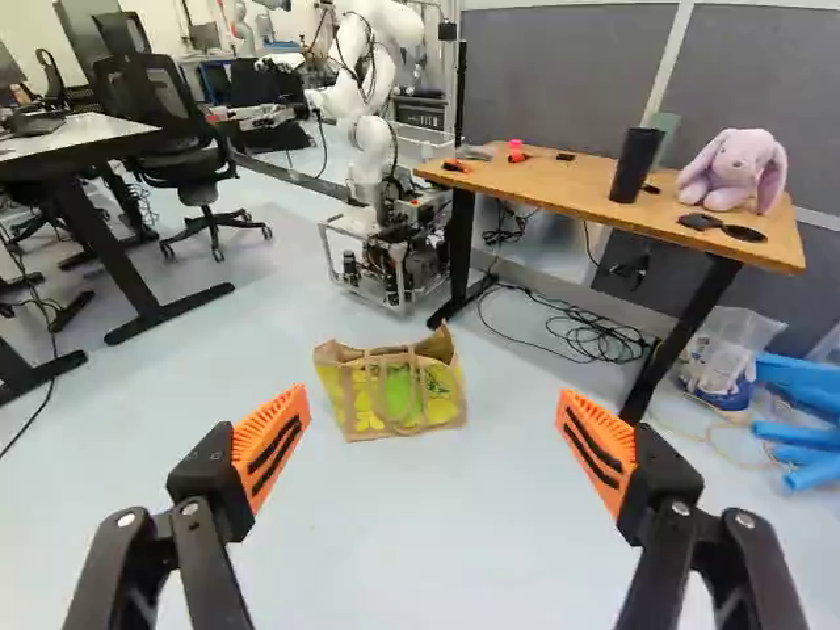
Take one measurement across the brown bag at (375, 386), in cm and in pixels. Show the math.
Physical size: about 46.8 cm
Edge pixels: (327, 393), (463, 375)
Size in pixels = sqrt((463 - 327)^2 + (393 - 375)^2) = 137 px
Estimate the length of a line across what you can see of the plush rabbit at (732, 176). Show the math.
Physical size: about 20.6 cm
Edge pixels: (730, 210), (735, 128)
Size in pixels = sqrt((735 - 730)^2 + (210 - 128)^2) = 82 px
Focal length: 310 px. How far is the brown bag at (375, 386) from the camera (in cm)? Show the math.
Depth = focal length * physical size / size in pixels = 310 * 46.8 / 137 = 105.9 cm
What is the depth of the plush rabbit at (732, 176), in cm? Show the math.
Depth = focal length * physical size / size in pixels = 310 * 20.6 / 82 = 77.9 cm
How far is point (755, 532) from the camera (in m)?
0.090
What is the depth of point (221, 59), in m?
4.694
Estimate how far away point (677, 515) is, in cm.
9.8
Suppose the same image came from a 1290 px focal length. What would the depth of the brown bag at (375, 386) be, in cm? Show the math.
Depth = focal length * physical size / size in pixels = 1290 * 46.8 / 137 = 440.7 cm
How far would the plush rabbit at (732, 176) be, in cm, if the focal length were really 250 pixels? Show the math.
Depth = focal length * physical size / size in pixels = 250 * 20.6 / 82 = 62.8 cm
